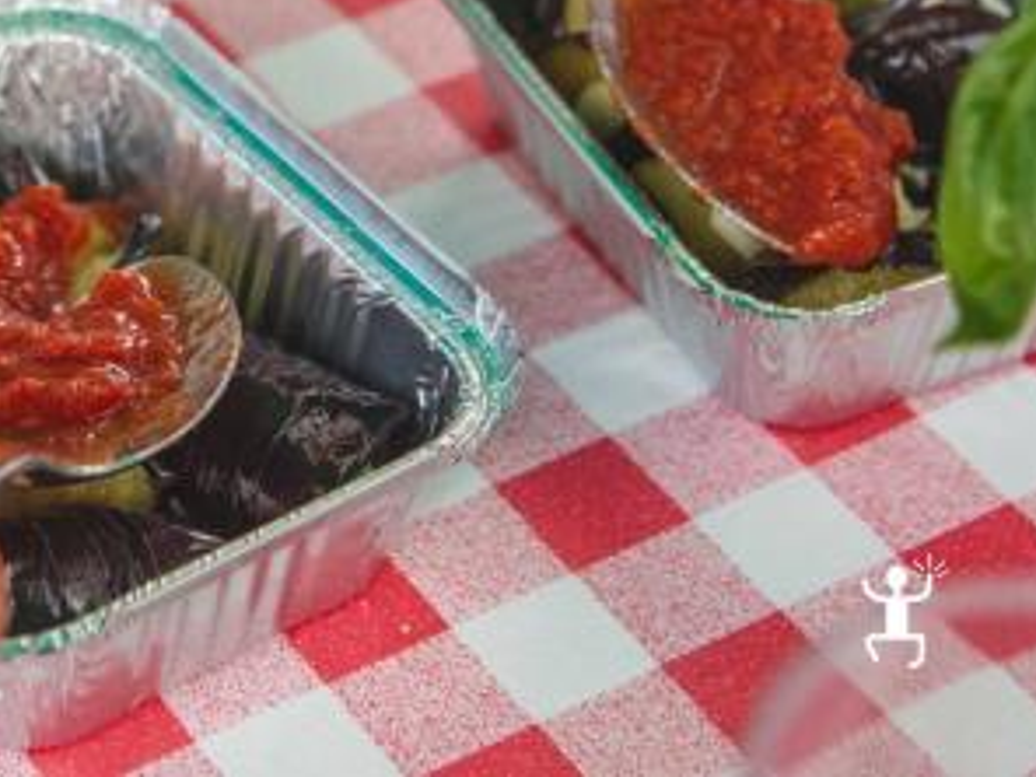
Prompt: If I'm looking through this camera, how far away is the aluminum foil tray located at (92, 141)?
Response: about 0.745 meters

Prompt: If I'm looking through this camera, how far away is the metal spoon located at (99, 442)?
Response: about 0.672 meters

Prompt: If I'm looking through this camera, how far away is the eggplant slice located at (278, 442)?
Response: about 0.675 meters

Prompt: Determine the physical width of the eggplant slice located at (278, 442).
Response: about 0.028 meters

